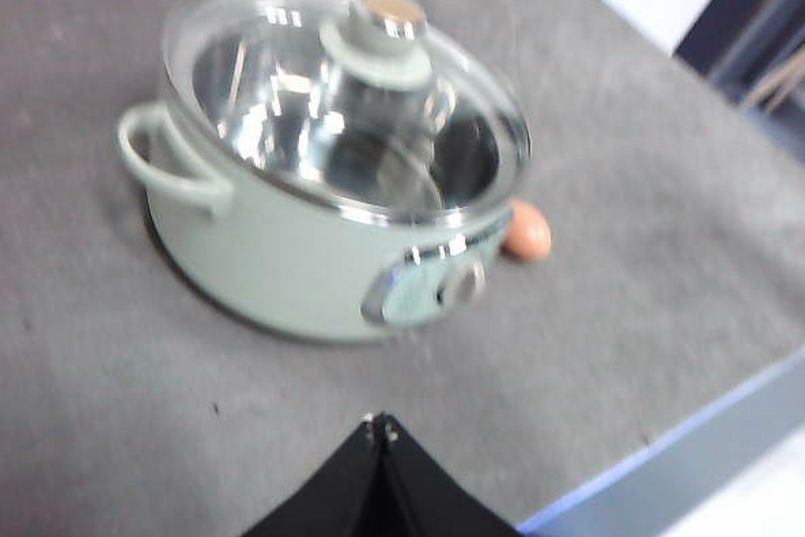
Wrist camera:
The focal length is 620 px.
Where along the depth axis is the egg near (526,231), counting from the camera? 549 mm.
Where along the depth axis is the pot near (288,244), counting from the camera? 338 mm.
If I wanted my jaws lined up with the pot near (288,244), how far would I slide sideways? Left 50 mm.
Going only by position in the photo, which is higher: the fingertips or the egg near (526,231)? The egg near (526,231).
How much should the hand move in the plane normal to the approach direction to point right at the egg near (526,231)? Right 131 mm, down 54 mm.
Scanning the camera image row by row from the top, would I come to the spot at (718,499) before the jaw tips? No.
